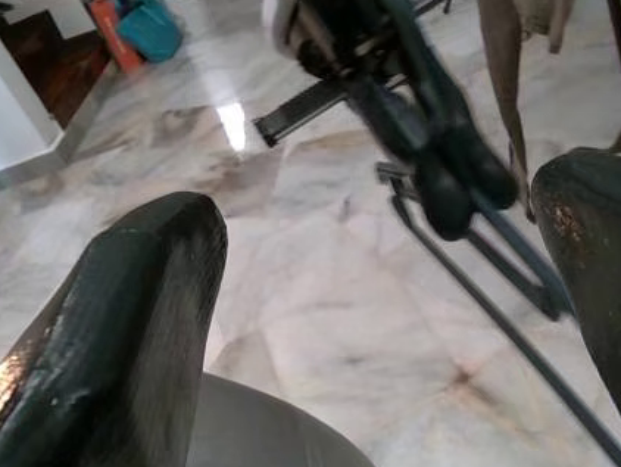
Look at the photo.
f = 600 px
Which one's nearer, the point at (x=268, y=363) or the point at (x=449, y=383)?
point at (x=449, y=383)

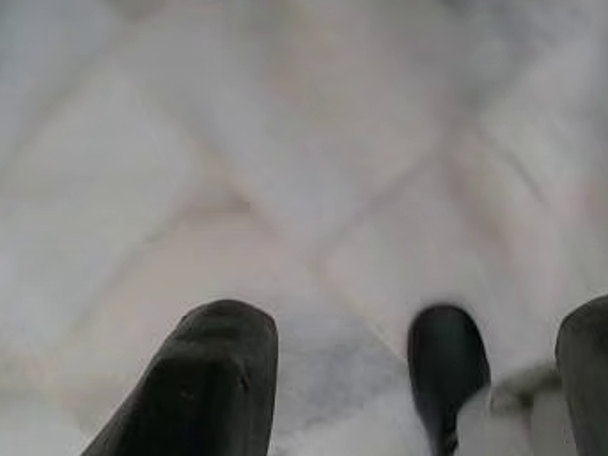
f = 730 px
Which one's nearer, the point at (x=224, y=362) or the point at (x=374, y=384)?
point at (x=224, y=362)

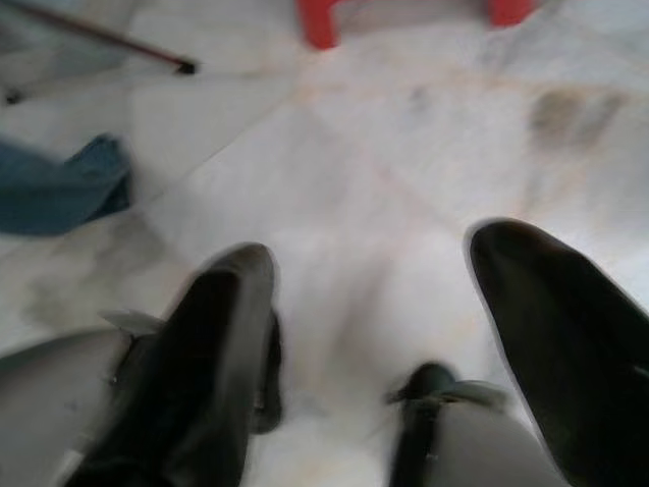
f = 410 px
Which one's nearer, the point at (x=100, y=115) or the point at (x=326, y=371)?
point at (x=326, y=371)

